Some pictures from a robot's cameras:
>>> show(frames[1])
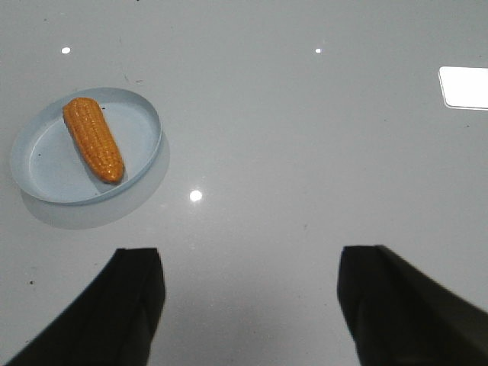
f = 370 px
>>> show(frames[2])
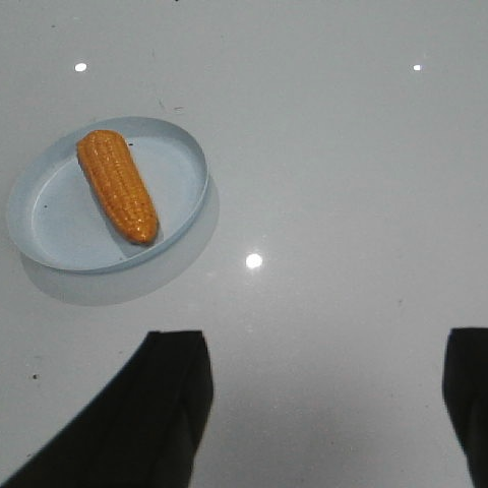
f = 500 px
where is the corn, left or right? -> Left.
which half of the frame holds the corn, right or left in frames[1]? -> Left.
